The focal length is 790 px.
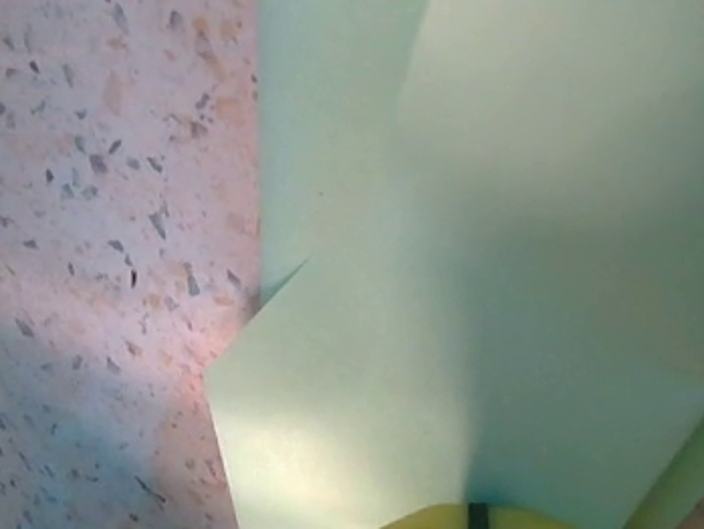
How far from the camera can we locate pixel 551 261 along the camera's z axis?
0.073 meters

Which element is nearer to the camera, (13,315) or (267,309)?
(267,309)

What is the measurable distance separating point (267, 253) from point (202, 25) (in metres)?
0.028

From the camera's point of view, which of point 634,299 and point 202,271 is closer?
point 634,299

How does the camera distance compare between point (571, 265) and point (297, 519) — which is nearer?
point (571, 265)

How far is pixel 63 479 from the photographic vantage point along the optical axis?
0.150 m

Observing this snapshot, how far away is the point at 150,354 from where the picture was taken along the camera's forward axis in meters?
0.122

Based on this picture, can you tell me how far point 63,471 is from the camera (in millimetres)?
149

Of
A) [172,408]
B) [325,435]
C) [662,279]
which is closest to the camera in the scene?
[662,279]

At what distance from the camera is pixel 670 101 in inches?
2.44

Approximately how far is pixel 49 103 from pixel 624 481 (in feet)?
0.297

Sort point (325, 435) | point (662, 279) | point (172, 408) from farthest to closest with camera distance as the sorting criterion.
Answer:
point (172, 408)
point (325, 435)
point (662, 279)

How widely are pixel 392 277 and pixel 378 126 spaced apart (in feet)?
0.054

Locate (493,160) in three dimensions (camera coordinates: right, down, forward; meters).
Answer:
(0.013, -0.010, 0.073)

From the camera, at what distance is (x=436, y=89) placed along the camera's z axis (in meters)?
0.075

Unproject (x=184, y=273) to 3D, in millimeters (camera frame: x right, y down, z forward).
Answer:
(-22, 1, 111)

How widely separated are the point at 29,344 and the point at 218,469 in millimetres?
43

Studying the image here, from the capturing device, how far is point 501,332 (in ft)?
0.262

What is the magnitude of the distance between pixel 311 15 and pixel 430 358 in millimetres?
38

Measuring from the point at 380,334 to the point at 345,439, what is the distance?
0.016m

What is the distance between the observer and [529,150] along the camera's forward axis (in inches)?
2.79

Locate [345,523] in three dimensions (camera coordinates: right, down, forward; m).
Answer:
(-0.001, 0.034, 0.104)

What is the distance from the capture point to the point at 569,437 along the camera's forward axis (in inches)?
3.14
